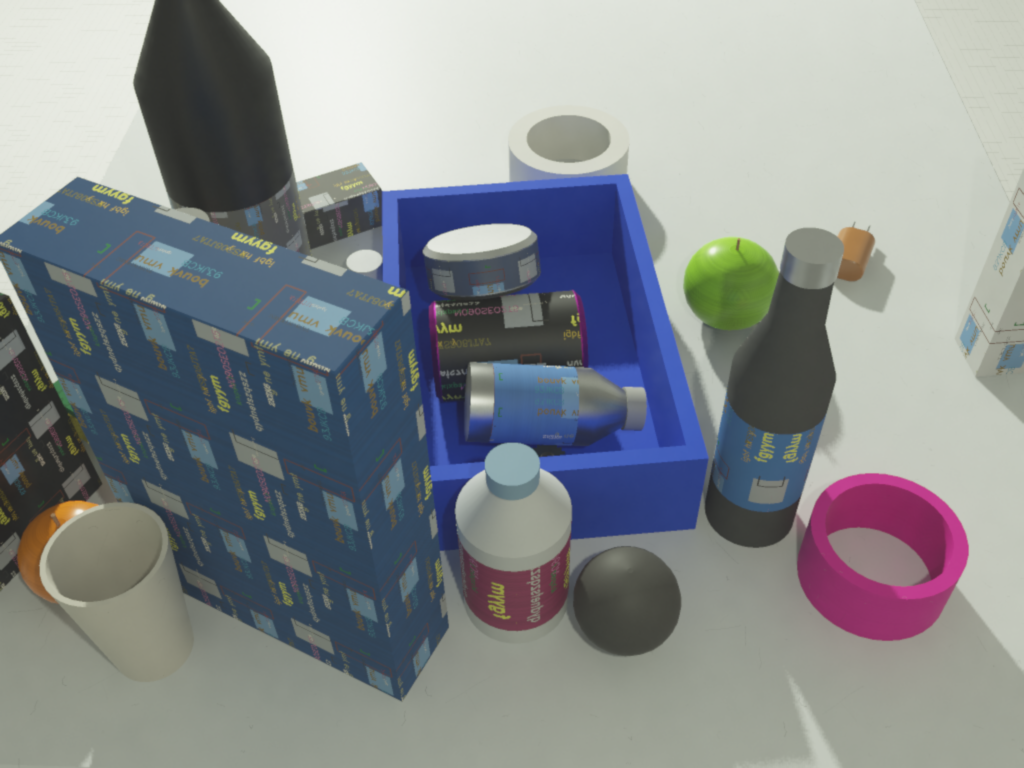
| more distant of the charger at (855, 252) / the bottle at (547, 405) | The charger |
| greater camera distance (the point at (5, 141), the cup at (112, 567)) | The point at (5, 141) |
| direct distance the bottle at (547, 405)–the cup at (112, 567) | 11.2 inches |
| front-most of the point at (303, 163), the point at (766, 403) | The point at (766, 403) |
